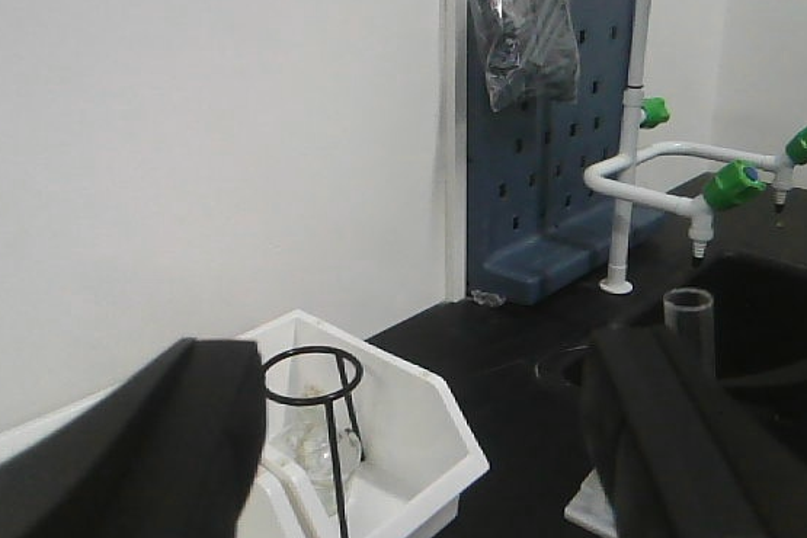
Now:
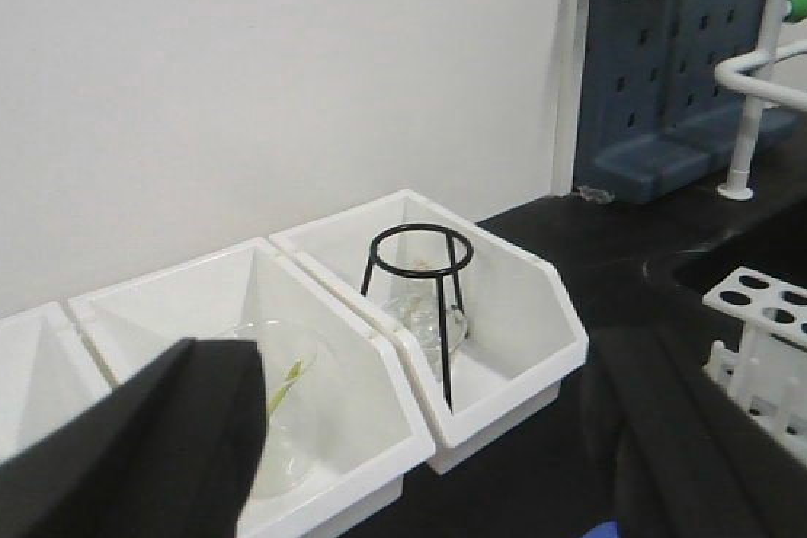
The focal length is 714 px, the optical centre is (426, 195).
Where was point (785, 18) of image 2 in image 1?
[641, 124]
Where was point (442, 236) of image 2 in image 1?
[332, 357]
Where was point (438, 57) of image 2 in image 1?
[323, 175]
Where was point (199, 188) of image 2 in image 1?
[73, 326]
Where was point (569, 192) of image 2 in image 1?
[463, 297]
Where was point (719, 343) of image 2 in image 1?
hidden
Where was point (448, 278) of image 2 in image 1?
[339, 401]
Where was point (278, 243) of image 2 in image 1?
hidden
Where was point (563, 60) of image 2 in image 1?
[446, 171]
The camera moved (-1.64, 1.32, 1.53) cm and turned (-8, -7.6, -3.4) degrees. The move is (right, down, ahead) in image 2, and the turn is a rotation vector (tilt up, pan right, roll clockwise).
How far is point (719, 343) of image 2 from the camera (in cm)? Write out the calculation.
Same point in image 1: hidden, so can't triangulate
Depth by eye ≈ 55.0 cm
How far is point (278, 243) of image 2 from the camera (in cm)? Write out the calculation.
Same point in image 1: hidden, so can't triangulate
Depth by eye ≈ 60.3 cm
